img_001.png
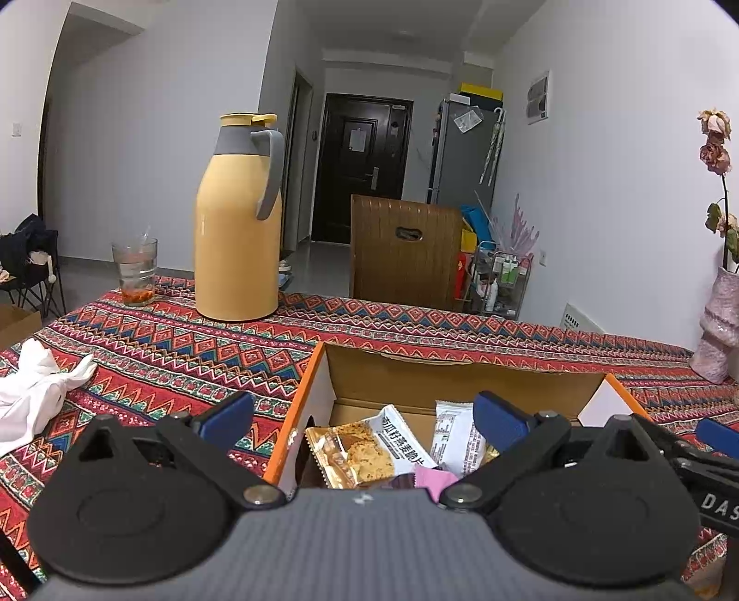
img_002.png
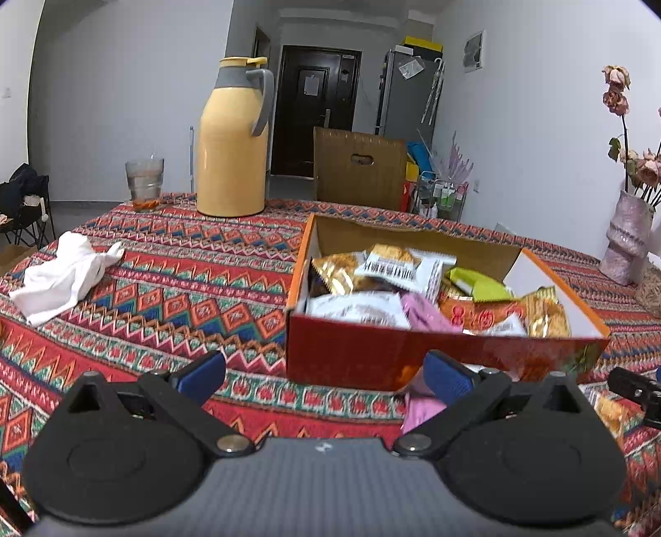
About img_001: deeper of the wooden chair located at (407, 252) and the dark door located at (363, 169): The dark door
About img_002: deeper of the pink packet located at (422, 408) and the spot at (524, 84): The spot at (524, 84)
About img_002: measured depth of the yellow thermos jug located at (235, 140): 0.50 metres
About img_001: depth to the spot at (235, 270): 0.47 metres
